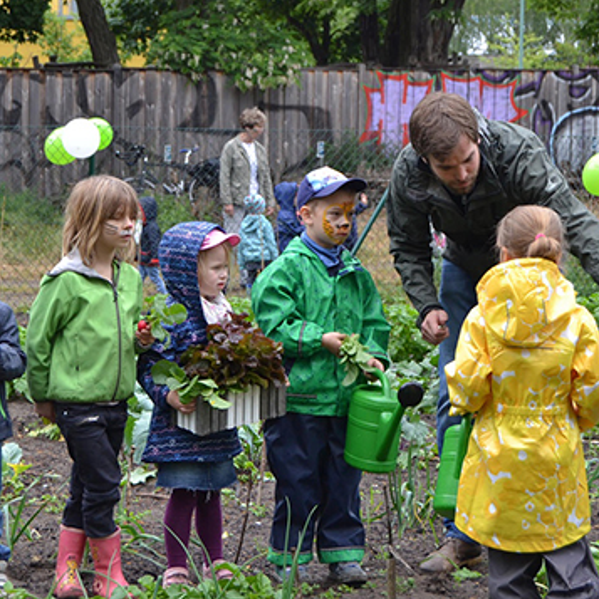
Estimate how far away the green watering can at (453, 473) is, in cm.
355.7
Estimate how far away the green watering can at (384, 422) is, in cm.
383.0
